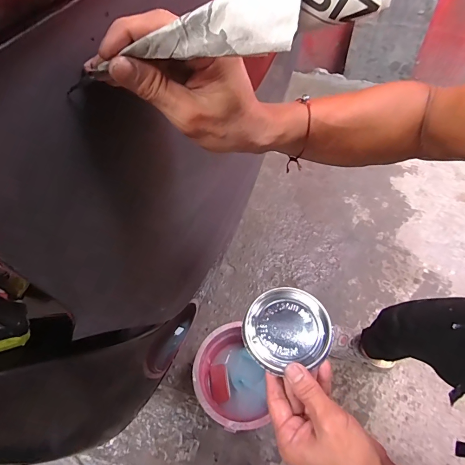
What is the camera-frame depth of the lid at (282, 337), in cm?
35.7
